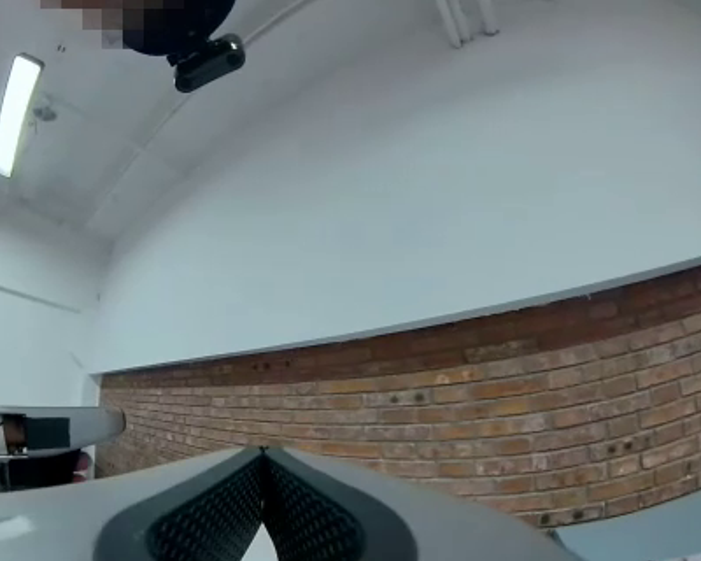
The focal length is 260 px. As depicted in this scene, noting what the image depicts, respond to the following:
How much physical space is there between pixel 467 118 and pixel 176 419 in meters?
2.056

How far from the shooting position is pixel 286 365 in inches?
40.97

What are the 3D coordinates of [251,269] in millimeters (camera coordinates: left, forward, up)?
(444, 1143, 62)

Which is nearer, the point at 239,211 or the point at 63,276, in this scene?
the point at 239,211

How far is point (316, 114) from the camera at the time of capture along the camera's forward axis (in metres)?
1.386

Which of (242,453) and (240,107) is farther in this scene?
(240,107)

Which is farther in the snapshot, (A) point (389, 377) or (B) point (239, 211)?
(B) point (239, 211)

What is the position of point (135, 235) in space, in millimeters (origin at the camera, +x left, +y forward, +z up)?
(2102, 2084, 556)

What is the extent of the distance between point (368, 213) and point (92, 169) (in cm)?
245.1

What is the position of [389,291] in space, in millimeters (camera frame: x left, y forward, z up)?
(-123, 844, -34)

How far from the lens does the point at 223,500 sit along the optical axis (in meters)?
0.060

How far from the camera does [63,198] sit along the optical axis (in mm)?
1615

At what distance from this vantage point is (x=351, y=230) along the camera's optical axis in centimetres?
99.6

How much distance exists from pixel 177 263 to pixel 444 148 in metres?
1.569

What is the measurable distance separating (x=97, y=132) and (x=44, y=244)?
1.394 metres

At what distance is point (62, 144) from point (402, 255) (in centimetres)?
268.7

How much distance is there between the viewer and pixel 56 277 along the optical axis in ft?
5.153

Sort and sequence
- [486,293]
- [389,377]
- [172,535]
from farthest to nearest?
[389,377], [486,293], [172,535]

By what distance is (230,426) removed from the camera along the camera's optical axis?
39.74 inches

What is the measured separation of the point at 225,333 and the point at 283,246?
1.554 ft

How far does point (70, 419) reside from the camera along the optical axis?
83 mm

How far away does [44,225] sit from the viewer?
1573 mm

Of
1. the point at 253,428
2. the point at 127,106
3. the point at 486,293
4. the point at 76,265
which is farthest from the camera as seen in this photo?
the point at 76,265
